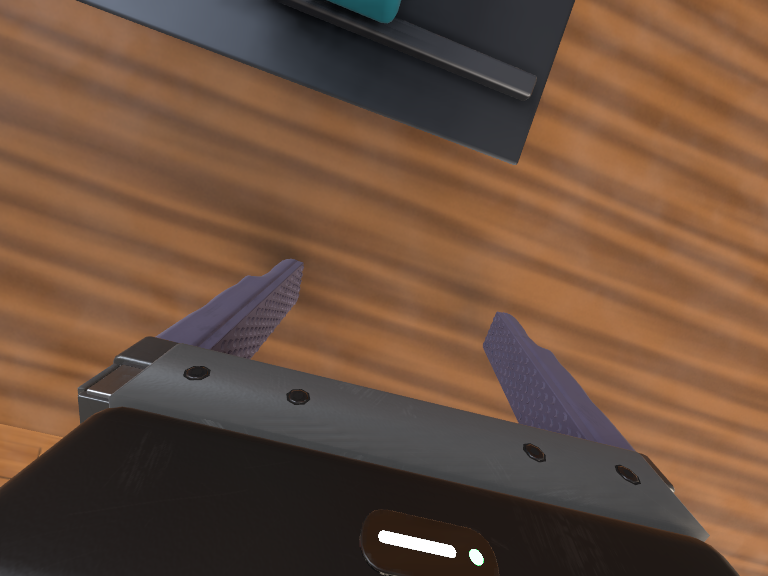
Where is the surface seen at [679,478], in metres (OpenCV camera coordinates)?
(0.215, 0.139, 0.236)

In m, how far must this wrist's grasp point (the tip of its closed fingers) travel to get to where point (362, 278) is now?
0.027

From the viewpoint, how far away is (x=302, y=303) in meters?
0.194

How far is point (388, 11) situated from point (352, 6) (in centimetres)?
1.7

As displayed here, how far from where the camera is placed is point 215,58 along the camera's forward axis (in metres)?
0.172

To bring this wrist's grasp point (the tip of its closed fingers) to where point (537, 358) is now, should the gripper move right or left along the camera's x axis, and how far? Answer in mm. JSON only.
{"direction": "right", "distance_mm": 58}

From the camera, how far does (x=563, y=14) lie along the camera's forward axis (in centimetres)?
18.3

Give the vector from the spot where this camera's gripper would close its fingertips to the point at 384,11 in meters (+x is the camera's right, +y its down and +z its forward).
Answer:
(-0.007, -0.134, -0.040)

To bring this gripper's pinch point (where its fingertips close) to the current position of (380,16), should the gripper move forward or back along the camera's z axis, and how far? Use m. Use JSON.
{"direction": "back", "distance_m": 0.037}

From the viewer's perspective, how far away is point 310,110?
0.589 feet

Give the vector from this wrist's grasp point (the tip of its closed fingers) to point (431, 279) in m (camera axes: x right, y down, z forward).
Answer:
(0.022, -0.015, 0.014)

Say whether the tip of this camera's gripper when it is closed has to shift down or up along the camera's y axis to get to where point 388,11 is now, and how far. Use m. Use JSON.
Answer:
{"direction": "up", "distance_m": 0.133}

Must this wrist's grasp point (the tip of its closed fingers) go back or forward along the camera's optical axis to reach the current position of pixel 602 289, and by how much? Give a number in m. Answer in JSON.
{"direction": "forward", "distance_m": 0.025}

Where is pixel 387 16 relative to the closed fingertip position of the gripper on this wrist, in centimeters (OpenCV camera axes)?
(-0.5, -13.4, -3.7)

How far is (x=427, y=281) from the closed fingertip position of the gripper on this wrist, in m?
0.028

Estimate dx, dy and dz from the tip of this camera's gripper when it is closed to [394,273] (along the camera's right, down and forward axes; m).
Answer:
(-0.001, -0.019, 0.011)

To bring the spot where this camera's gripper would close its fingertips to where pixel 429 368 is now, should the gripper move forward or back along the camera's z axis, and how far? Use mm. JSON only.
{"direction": "forward", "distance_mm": 22}

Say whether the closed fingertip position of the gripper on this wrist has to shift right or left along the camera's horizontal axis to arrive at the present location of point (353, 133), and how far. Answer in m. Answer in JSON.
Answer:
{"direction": "left", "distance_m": 0.024}
